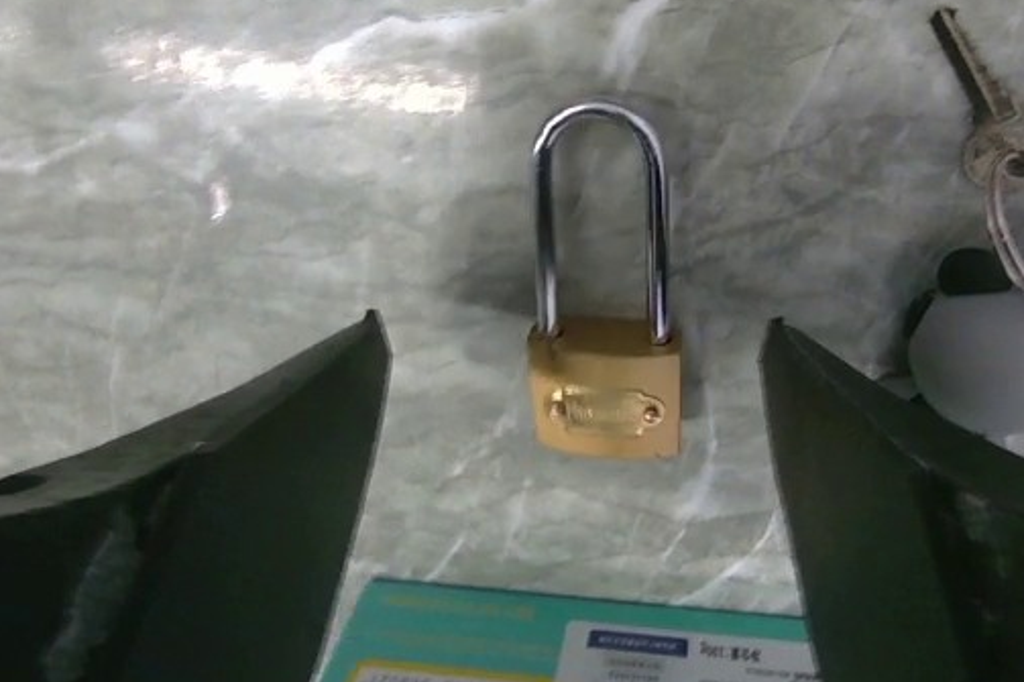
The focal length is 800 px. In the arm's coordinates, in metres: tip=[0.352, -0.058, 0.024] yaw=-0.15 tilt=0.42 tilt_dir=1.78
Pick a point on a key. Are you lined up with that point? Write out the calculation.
Key: at (1006, 129)
Where the gripper would land: (577, 321)
Gap right in the picture ≈ 0.071 m
Gap up in the picture ≈ 0.042 m
Picture right, in the arm's axes = (cos(yaw), sin(yaw)) = (cos(-0.15), sin(-0.15)) = (0.989, -0.149)
Picture up, in the arm's axes = (-sin(yaw), cos(yaw)) = (0.149, 0.989)
Move = gap right × picture right + gap up × picture up = 0.071 × (0.989, -0.149) + 0.042 × (0.149, 0.989) = (0.076, 0.031) m
Target = tip + move = (0.352, -0.058) + (0.076, 0.031) = (0.428, -0.027) m
Length of the move = √(0.076² + 0.031²) = 0.082 m
Lined up (within 0.02 m)? 0.082 ≥ 0.02, so no
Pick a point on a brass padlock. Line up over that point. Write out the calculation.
Brass padlock: at (605, 373)
Where the gripper would land: (577, 321)
Gap right in the picture ≈ 0.006 m
Gap up in the picture ≈ -0.008 m
Picture right, in the arm's axes = (cos(yaw), sin(yaw)) = (cos(-0.15), sin(-0.15)) = (0.989, -0.149)
Picture up, in the arm's axes = (-sin(yaw), cos(yaw)) = (0.149, 0.989)
Move = gap right × picture right + gap up × picture up = 0.006 × (0.989, -0.149) + (-0.008) × (0.149, 0.989) = (0.005, -0.009) m
Target = tip + move = (0.352, -0.058) + (0.005, -0.009) = (0.357, -0.067) m
Length of the move = √(0.005² + (-0.009)²) = 0.010 m
Lined up already (within 0.02 m)? 0.010 < 0.02, so yes
